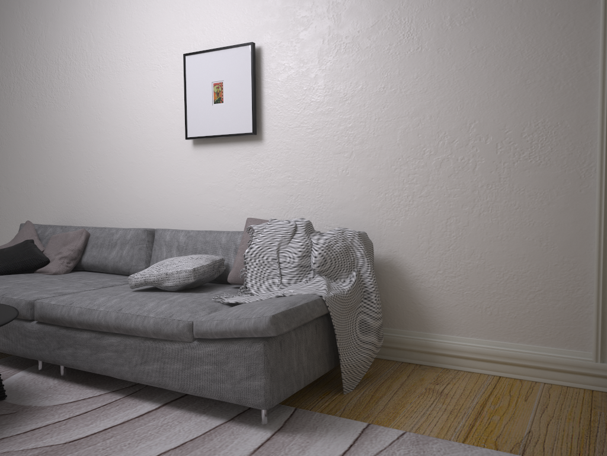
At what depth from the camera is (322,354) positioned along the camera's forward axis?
2485 millimetres

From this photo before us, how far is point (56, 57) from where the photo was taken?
4282 millimetres

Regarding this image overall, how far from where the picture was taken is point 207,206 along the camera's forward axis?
11.9 feet

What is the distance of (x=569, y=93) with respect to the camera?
253cm

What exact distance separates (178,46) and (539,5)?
7.70 ft

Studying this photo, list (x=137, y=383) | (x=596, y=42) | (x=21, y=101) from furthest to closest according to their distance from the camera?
(x=21, y=101) → (x=137, y=383) → (x=596, y=42)

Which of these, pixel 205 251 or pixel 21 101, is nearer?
pixel 205 251

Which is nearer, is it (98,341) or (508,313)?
(98,341)

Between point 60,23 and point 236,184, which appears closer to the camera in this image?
point 236,184

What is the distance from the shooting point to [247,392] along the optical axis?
211cm

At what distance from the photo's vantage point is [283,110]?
3.30 meters

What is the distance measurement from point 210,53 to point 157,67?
1.79ft

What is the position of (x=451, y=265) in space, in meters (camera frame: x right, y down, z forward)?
(0.69, 0.20, 2.85)

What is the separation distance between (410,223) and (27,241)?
270 centimetres

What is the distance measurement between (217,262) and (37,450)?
1.28m

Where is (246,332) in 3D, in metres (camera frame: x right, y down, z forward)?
(-0.31, 0.41, 2.08)

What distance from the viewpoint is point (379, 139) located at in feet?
9.86

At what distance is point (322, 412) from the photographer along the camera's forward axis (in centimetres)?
232

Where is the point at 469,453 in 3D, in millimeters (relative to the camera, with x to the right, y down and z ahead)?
(531, 822, 1919)

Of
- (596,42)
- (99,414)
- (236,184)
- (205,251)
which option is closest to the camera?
(99,414)

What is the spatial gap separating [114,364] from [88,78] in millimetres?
2603

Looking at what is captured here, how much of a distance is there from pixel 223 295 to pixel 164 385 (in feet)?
1.74

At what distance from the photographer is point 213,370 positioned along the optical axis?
7.19 ft
